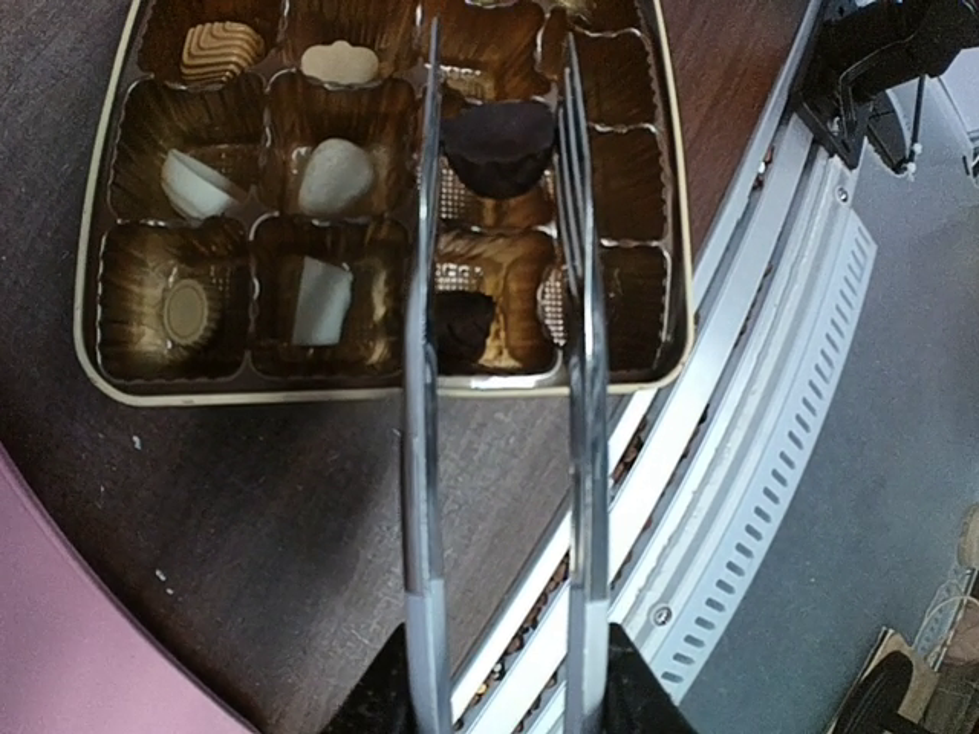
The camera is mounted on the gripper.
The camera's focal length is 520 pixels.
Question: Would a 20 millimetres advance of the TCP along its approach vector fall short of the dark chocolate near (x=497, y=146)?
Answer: Yes.

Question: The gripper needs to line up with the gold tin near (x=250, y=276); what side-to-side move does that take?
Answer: 0.075 metres to the left.

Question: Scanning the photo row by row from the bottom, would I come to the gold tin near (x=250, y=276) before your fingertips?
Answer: No.

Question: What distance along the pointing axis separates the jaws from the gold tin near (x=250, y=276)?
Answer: 0.072 metres.

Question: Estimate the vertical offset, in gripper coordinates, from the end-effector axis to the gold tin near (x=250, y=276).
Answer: 0.059 metres up.

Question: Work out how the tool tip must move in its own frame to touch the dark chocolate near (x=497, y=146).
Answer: 0.003 metres to the left, 0.091 metres up and 0.057 metres forward.

